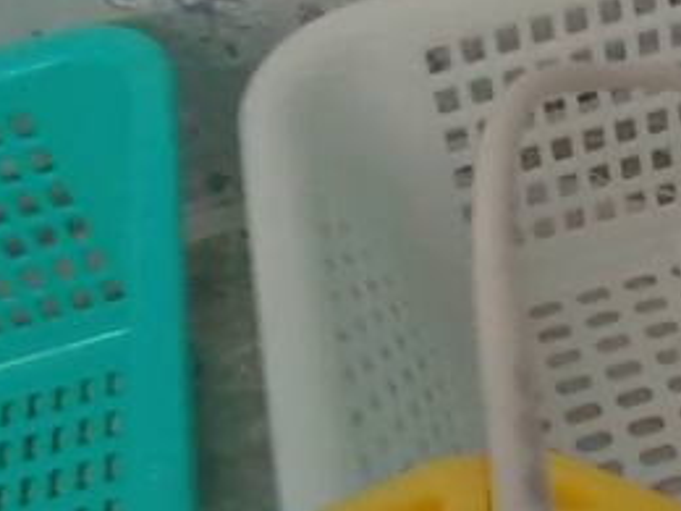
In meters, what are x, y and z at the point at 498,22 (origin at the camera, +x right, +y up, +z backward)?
(0.045, 0.065, -0.280)

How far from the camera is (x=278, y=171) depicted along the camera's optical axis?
0.252 meters

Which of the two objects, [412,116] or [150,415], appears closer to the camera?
[150,415]

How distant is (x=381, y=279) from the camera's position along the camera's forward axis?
28.4cm

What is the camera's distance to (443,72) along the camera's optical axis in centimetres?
28.7

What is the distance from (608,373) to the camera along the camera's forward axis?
0.309 metres

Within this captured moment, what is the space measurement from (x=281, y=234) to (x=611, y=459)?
12.3cm

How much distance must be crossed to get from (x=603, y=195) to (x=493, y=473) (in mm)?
250

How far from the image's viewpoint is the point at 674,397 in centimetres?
29.9

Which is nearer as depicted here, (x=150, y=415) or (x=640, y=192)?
(x=150, y=415)

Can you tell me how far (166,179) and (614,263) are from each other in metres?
0.151

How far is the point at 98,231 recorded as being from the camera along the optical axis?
0.345 meters

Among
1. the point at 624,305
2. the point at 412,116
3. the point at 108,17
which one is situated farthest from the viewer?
the point at 108,17

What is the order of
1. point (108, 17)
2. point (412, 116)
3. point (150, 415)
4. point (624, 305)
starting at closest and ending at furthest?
point (150, 415), point (412, 116), point (624, 305), point (108, 17)

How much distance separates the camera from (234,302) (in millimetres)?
366

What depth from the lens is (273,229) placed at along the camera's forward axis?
24.1 cm

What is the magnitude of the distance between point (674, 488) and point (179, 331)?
146mm

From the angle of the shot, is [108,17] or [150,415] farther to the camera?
[108,17]

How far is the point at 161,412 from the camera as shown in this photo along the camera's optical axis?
0.220 meters

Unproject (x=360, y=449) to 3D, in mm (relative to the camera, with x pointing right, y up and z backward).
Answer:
(5, -39, -215)

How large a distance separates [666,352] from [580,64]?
92 mm

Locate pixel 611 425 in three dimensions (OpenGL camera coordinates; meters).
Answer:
(0.079, -0.049, -0.299)

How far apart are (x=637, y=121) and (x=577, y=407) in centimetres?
8.8
